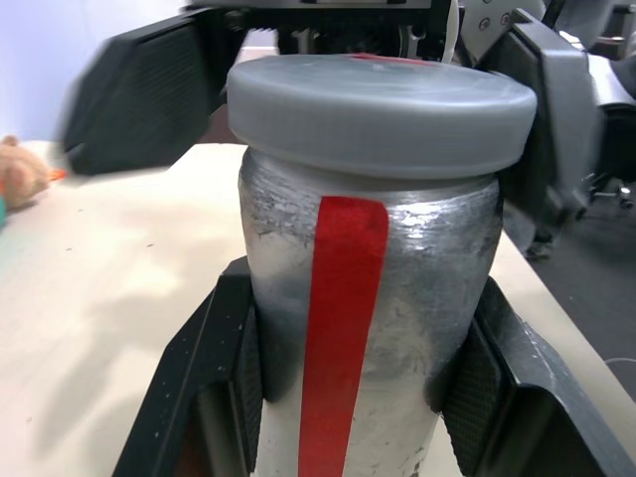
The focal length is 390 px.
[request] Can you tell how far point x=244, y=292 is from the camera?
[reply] 0.072 m.
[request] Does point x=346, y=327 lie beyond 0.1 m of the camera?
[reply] No.
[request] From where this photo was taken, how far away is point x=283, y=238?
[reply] 0.060 m.
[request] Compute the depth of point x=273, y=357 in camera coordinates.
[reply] 0.071 m.
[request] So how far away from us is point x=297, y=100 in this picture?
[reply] 0.054 m.
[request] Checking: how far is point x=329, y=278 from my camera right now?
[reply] 0.058 m.
